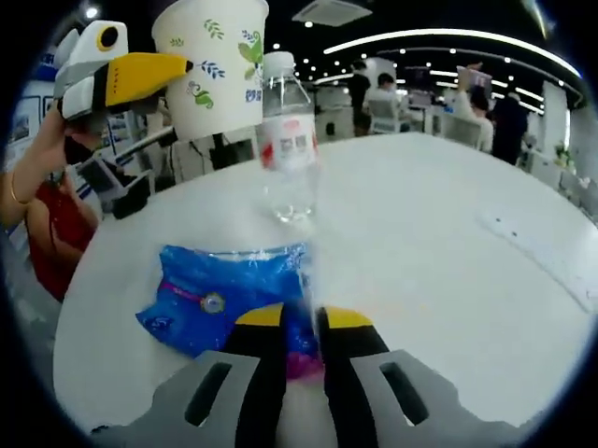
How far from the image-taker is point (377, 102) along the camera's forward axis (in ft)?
7.05

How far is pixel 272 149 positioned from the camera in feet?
0.55

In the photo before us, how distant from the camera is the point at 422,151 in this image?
0.45 metres

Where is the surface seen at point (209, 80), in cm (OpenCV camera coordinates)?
(-4.3, -6.5, 6.7)

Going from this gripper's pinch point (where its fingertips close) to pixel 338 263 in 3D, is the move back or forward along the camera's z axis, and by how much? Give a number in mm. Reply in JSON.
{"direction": "forward", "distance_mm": 30}

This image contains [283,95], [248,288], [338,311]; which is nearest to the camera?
[338,311]

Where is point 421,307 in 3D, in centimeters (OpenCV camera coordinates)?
(8.3, 6.1, 11.0)

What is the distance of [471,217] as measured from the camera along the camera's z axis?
0.18 meters

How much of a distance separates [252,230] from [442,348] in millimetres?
204

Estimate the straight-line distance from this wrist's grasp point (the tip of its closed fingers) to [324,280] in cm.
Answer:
2.1

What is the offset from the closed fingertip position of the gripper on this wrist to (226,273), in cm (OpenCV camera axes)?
(-6.5, -1.9, 0.1)

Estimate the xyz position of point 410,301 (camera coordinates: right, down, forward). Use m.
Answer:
(0.076, 0.057, 0.116)

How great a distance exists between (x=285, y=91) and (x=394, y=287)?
0.608 feet

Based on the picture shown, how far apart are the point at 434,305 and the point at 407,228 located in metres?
0.10

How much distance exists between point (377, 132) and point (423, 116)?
0.99 meters

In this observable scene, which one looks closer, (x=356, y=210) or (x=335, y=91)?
(x=356, y=210)

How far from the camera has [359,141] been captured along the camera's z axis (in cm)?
54.7

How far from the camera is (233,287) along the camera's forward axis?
122mm

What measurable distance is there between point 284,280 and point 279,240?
64mm

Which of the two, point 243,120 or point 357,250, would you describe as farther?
point 357,250

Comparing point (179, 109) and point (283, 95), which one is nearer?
point (179, 109)

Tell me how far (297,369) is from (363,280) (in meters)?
0.08

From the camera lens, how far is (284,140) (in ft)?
0.53

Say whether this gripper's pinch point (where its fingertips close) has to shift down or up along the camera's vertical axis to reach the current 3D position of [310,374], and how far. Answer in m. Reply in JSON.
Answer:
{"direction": "down", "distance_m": 0.027}

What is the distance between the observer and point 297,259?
0.16m

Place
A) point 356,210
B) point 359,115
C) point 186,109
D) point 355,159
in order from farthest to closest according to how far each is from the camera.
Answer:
point 359,115 → point 355,159 → point 356,210 → point 186,109

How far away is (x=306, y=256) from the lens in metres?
0.17
